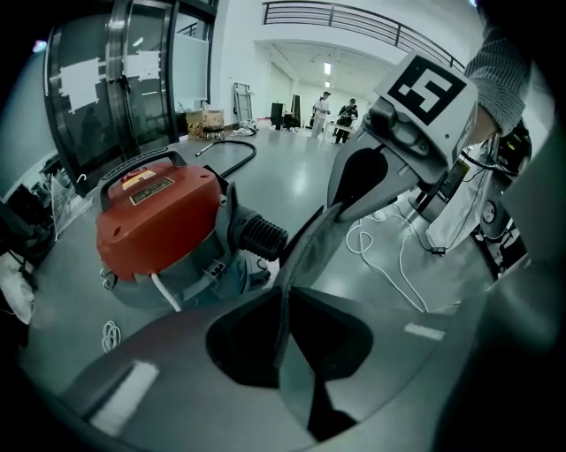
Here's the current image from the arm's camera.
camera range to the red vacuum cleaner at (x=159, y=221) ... 10.5 cm.
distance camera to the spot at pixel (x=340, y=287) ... 52.4 cm.
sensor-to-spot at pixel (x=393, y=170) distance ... 11.0 cm.
